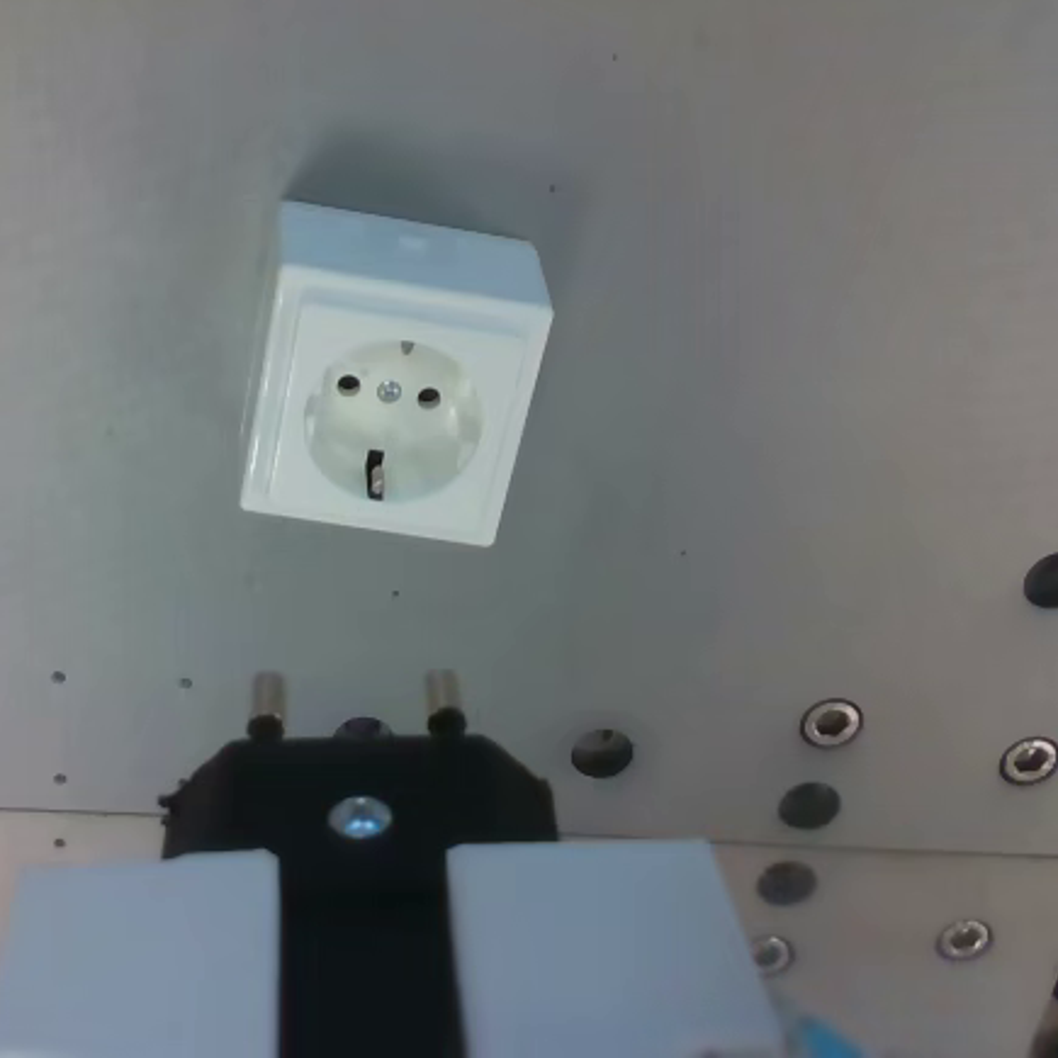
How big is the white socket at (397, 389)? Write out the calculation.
Actual span ≈ 7.4 cm
Opposite edges: (376, 529), (423, 224)
Apparent span = √((423 - 376)² + (529 - 224)²) = 309 px
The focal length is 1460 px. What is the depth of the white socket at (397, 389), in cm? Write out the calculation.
Depth = focal length × actual span / apparent span = 1460 × 7.4 / 309 = 35.0 cm
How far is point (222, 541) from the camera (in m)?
0.39
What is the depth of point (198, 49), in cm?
33.4
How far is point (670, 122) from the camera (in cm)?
34.8
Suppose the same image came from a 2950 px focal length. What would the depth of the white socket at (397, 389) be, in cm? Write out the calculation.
Depth = focal length × actual span / apparent span = 2950 × 7.4 / 309 = 70.6 cm
